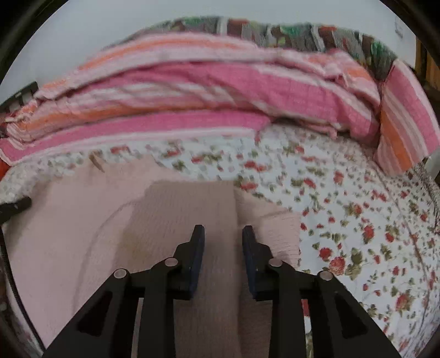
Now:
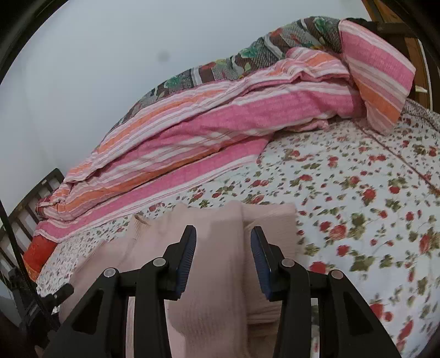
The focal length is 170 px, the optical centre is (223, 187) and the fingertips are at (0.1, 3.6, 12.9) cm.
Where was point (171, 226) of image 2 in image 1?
[130, 179]
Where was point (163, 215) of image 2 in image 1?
[124, 164]
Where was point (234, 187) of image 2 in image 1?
[222, 159]
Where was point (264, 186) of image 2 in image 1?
[260, 172]
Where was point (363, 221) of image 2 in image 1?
[360, 261]
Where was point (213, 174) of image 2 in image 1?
[198, 133]
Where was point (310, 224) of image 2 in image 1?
[309, 244]
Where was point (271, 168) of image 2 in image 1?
[270, 153]
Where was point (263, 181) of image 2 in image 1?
[258, 165]
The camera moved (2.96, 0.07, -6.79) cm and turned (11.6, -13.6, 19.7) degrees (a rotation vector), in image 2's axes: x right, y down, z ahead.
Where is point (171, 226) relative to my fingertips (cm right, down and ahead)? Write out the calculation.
Same point in image 1: (130, 179)
Lens distortion: too large to triangulate
Depth ≈ 27.1 cm
Right of the camera ≈ -8.8 cm
Down from the camera ≈ 6.5 cm
From the fingertips = (right, down, depth) - fingertips = (-8.8, 6.5, 27.1) - (0.1, 3.6, 12.9) = (-8.9, 2.9, 14.2) cm
Between the fingers? no
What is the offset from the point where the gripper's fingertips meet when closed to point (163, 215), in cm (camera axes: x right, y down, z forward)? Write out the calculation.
Same point in image 1: (124, 164)
Lens distortion: too large to triangulate
Depth ≈ 31.5 cm
Right of the camera ≈ -11.8 cm
Down from the camera ≈ 5.5 cm
From the fingertips = (right, down, depth) - fingertips = (-11.8, 5.5, 31.5) - (0.1, 3.6, 12.9) = (-11.9, 1.9, 18.6) cm
Between the fingers? no
